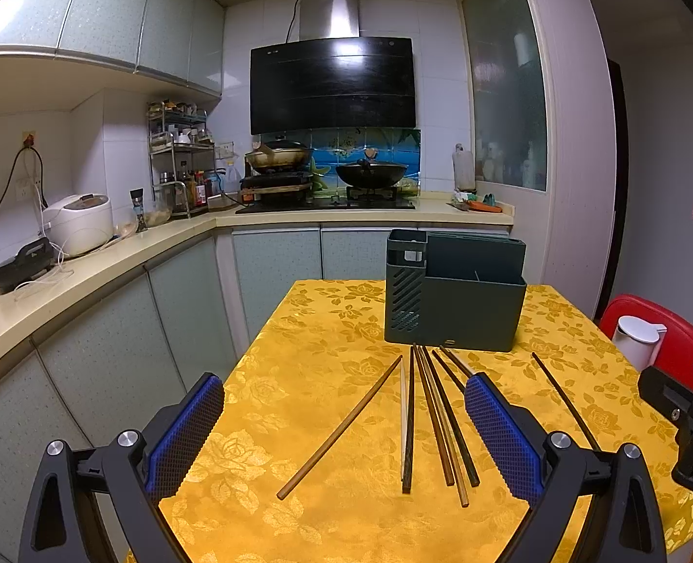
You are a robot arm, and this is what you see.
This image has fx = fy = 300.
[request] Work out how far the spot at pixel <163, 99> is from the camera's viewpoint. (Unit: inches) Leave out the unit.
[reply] 42.7
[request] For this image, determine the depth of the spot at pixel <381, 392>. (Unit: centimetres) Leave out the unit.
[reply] 35.6
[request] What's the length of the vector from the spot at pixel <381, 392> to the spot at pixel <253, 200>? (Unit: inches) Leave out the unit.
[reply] 55.1
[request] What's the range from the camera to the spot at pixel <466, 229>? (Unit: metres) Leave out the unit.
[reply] 1.079
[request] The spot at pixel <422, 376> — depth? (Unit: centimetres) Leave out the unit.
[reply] 37.7
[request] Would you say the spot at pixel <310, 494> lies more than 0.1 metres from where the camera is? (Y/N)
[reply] Y
